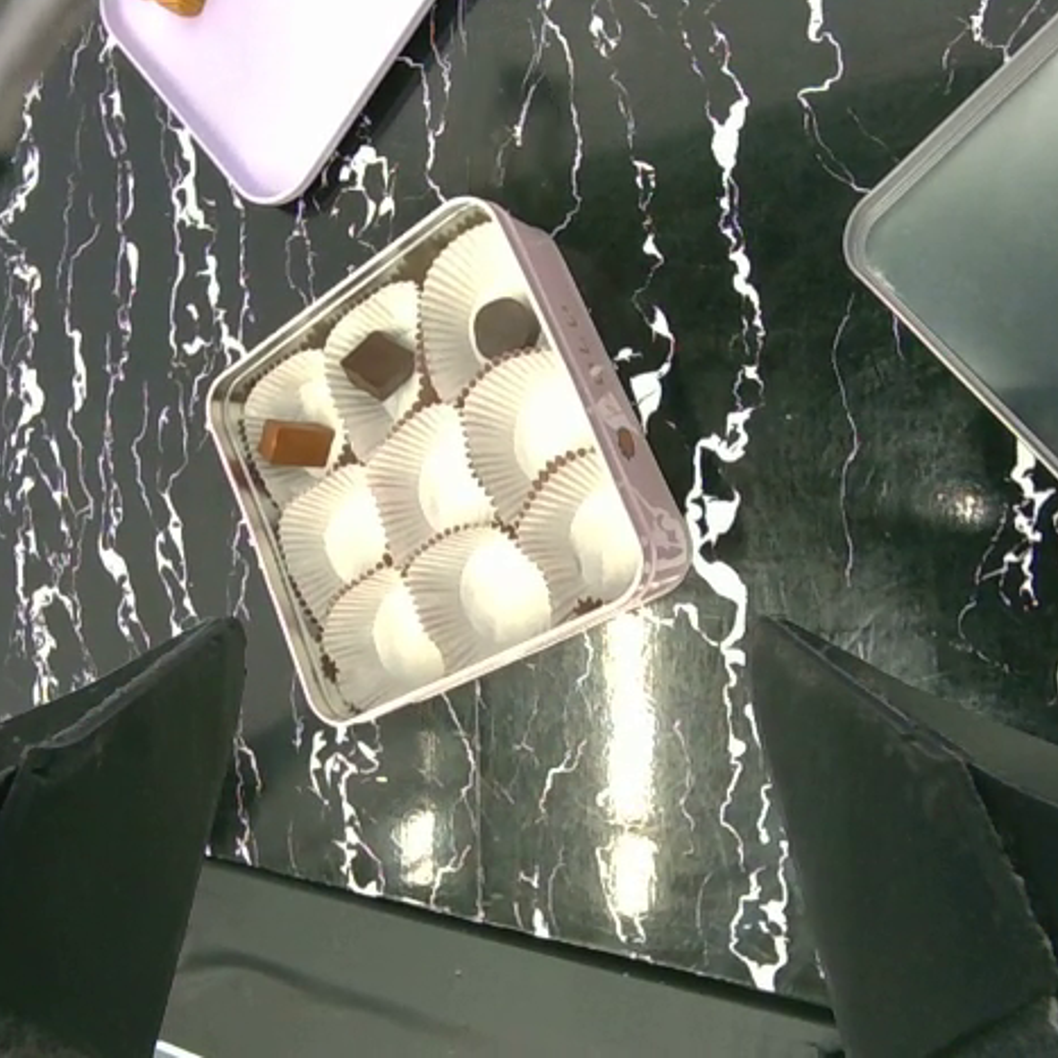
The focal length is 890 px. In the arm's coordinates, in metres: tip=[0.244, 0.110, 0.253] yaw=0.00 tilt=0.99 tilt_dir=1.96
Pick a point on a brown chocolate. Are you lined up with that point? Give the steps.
Brown chocolate: pixel (381, 365)
Where the gripper would land if lowered vertically: (799, 575)
Gap right in the image ≈ -0.189 m
Gap up in the image ≈ 0.100 m
Image right, in the arm's axes = (cos(yaw), sin(yaw)) = (cos(0.00), sin(0.00)) = (1.000, 0.000)
Image up, in the arm's axes = (-sin(yaw), cos(yaw)) = (0.000, 1.000)
Move = gap right * image right + gap up * image up = -0.189 * (1.000, 0.000) + 0.100 * (0.000, 1.000) = (-0.189, 0.100) m
Target = tip + move = (0.244, 0.110) + (-0.189, 0.100) = (0.055, 0.210) m
Length of the move = sqrt((-0.189)^2 + 0.100^2) = 0.214 m
Lined up (within 0.02 m)? 0.214 >= 0.02, so no
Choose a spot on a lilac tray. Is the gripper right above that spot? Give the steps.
Lilac tray: pixel (275, 71)
Where the gripper would land if lowered vertically: (799, 575)
Gap right in the image ≈ -0.269 m
Gap up in the image ≈ 0.272 m
Image right, in the arm's axes = (cos(yaw), sin(yaw)) = (cos(0.00), sin(0.00)) = (1.000, 0.000)
Image up, in the arm's axes = (-sin(yaw), cos(yaw)) = (0.000, 1.000)
Move = gap right * image right + gap up * image up = -0.269 * (1.000, 0.000) + 0.272 * (0.000, 1.000) = (-0.269, 0.272) m
Target = tip + move = (0.244, 0.110) + (-0.269, 0.272) = (-0.025, 0.382) m
Length of the move = sqrt((-0.269)^2 + 0.272^2) = 0.383 m
Lined up (within 0.02 m)? 0.383 >= 0.02, so no
